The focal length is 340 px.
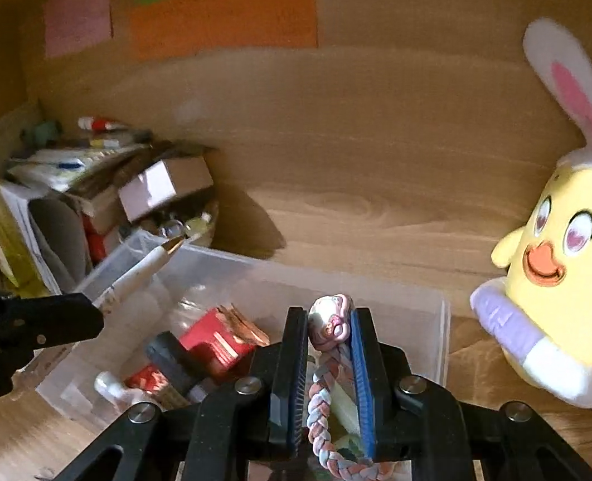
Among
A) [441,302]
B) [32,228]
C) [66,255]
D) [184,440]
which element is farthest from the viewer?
[66,255]

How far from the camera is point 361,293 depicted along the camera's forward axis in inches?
8.90

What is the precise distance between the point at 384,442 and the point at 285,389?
2.8cm

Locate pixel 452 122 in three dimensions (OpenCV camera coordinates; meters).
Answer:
(0.129, -0.099, 0.253)

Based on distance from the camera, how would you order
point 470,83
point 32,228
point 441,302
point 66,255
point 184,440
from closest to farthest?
1. point 184,440
2. point 441,302
3. point 470,83
4. point 32,228
5. point 66,255

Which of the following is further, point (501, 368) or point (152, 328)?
point (152, 328)

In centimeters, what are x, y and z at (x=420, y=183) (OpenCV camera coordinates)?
(11.2, -5.2, 29.4)

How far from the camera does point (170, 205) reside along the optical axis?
1.085 feet

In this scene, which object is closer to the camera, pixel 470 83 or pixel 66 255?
pixel 470 83

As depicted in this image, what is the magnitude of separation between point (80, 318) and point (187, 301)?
0.161m

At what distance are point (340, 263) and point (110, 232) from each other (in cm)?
25.0

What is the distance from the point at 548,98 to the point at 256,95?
0.259m

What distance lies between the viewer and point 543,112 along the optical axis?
215 mm

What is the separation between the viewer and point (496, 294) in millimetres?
209

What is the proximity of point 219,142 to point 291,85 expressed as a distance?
0.325ft

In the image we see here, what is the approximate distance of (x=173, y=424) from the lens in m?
0.072

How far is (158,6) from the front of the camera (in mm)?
268

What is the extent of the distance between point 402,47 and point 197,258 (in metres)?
0.234

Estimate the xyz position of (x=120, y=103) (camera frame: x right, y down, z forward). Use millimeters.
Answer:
(-210, -159, 347)

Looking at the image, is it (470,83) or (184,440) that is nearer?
(184,440)

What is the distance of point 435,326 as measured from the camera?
21.0cm

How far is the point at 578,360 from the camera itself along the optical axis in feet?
0.460

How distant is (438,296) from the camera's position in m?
0.208
